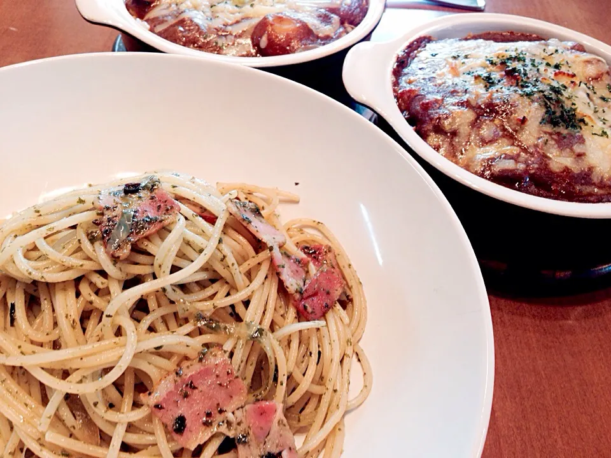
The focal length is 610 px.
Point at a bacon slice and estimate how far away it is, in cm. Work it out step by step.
Location: (198, 399)
Edges: (165, 424), (233, 371)
Size in pixels = √((233 - 165)² + (424 - 371)²) = 86 px
Physical size ≈ 3.3 cm
Depth = focal length × physical size / size in pixels = 610 × 3.3 / 86 = 23.4 cm
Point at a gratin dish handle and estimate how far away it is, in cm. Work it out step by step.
Location: (370, 76)
Edges: (361, 42), (384, 117)
Size in pixels = √((384 - 361)² + (117 - 42)²) = 78 px
Physical size ≈ 4.2 cm
Depth = focal length × physical size / size in pixels = 610 × 4.2 / 78 = 32.8 cm
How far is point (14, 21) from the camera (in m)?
0.436
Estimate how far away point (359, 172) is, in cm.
29.4
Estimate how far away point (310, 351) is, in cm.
26.5
